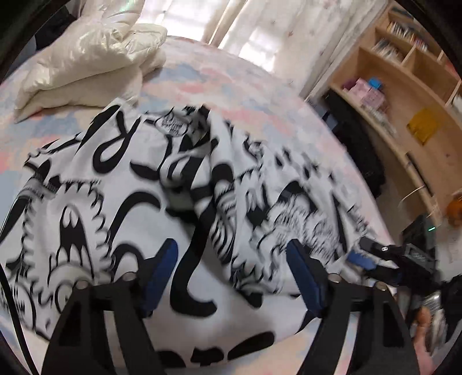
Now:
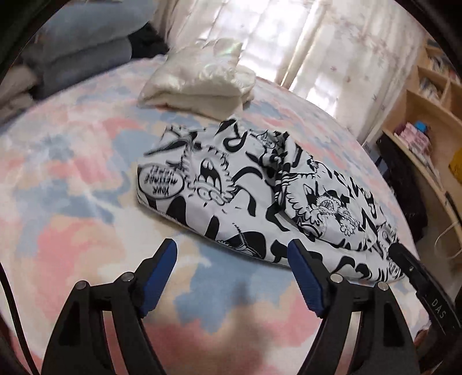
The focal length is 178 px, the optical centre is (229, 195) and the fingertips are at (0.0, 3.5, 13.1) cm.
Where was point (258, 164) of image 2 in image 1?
[154, 181]
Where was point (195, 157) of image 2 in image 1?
[52, 208]
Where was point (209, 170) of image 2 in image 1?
[72, 230]
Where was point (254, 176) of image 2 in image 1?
[147, 207]
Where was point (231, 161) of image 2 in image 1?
[107, 190]
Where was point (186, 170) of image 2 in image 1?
[31, 270]
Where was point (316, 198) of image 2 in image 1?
[266, 215]
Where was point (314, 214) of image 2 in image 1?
[263, 254]
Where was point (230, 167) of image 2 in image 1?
[106, 204]
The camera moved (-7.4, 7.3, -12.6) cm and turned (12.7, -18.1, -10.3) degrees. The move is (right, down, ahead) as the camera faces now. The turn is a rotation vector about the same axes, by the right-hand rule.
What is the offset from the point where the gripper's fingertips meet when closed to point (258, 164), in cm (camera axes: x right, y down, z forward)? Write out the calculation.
Same point in image 1: (154, 181)
Lens distortion: small
Without the rotation = (154, 181) rotated by (-12.7, 18.1, 10.3) degrees = (214, 213)
Disparity in y = 213 − 164 = 49 px
Pixels from centre = 213 − 195 = 18 px
Depth = (focal length × move down − pixels from centre × move ahead) ÷ disparity = (178 × 7.3 − 18 × (-12.6)) ÷ 49 = (1299.4 − (-226.8)) ÷ 49 = 1526.2 ÷ 49 = 31.1 cm
Right of the camera = (x − centre x) × depth ÷ focal length = (258 − 229) × 31.1 ÷ 178 = 5.1 cm
Down from the camera = (y − centre y) × depth ÷ focal length = (164 − 195) × 31.1 ÷ 178 = -5.4 cm
Offset = (right, down, depth) − fingertips = (5.1, -5.4, 31.1) − (0.0, 3.5, 13.1) = (5.1, -8.9, 18.0) cm
Between the fingers? no
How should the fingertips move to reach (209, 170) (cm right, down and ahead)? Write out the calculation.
Same point in image 1: (72, 230)
Lens distortion: large, but it has little effect on this depth
Without the rotation = (72, 230) rotated by (-12.7, 18.1, 10.3) degrees = (141, 242)
Disparity in y = 242 − 170 = 72 px
Pixels from centre = 242 − 195 = 47 px
Depth = (focal length × move down − pixels from centre × move ahead) ÷ disparity = (178 × 7.3 − 47 × (-12.6)) ÷ 72 = (1299.4 − (-592.2)) ÷ 72 = 1891.6 ÷ 72 = 26.3 cm
Right of the camera = (x − centre x) × depth ÷ focal length = (209 − 229) × 26.3 ÷ 178 = -3.0 cm
Down from the camera = (y − centre y) × depth ÷ focal length = (170 − 195) × 26.3 ÷ 178 = -3.7 cm
Offset = (right, down, depth) − fingertips = (-3.0, -3.7, 26.3) − (0.0, 3.5, 13.1) = (-3.0, -7.2, 13.2) cm
Between the fingers? no
